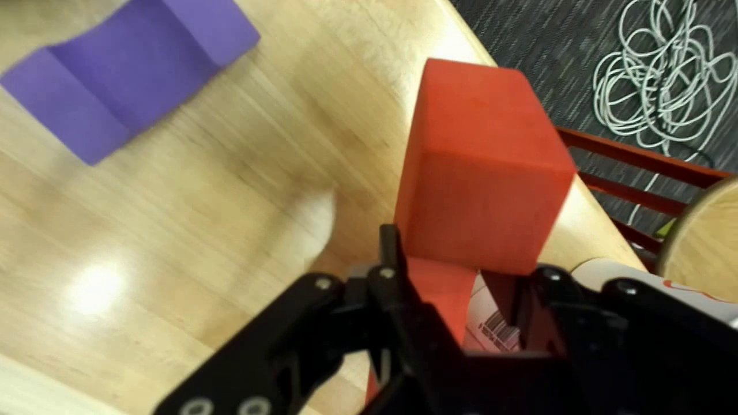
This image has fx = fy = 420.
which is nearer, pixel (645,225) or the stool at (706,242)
It looks like the stool at (706,242) is nearer.
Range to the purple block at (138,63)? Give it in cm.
It's roughly 14.6 centimeters from the lens.
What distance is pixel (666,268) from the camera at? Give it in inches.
Looks like 31.7 inches.
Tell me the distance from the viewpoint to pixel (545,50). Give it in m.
I'd say 1.340 meters.
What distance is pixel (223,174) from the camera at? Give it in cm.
Close to 19.4 centimeters.
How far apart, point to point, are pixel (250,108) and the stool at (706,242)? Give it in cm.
Close to 94.1 centimeters.
